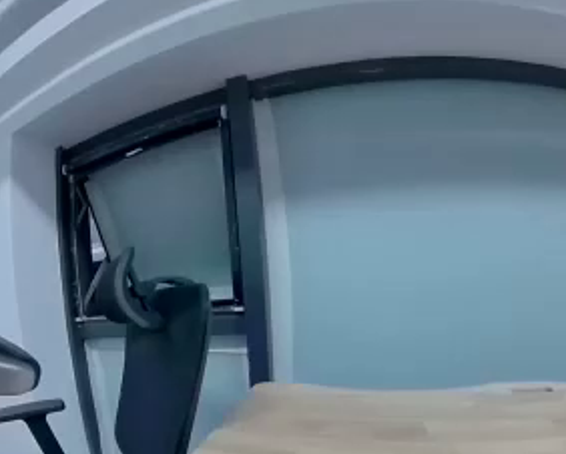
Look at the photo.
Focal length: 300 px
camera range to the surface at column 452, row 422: 47 cm
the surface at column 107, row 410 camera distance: 116 cm
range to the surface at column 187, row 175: 129 cm
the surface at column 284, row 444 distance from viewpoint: 41 cm
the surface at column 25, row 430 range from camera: 90 cm
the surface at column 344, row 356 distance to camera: 106 cm
